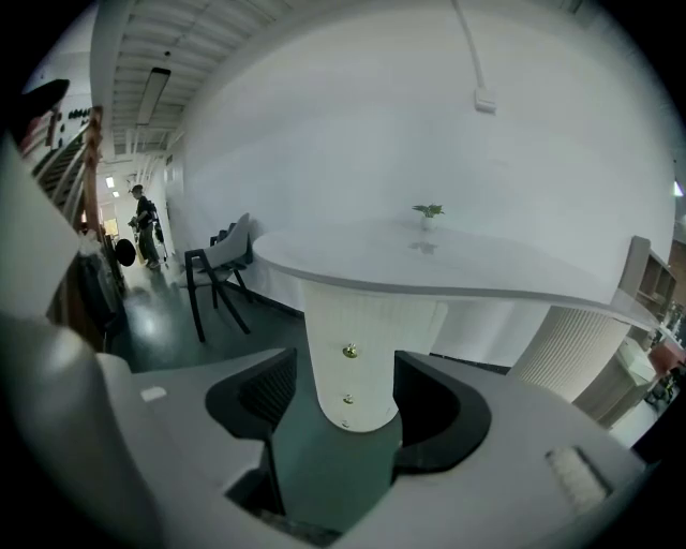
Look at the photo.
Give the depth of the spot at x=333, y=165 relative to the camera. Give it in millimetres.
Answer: I'd estimate 690 millimeters.
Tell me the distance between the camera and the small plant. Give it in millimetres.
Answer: Roughly 526 millimeters from the viewpoint.
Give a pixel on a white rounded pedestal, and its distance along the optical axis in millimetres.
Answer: x=369, y=332, 263 millimeters
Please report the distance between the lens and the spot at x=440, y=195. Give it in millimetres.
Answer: 559 millimeters from the camera.
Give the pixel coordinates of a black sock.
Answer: I'd need a view that shows the black sock, and this one doesn't.
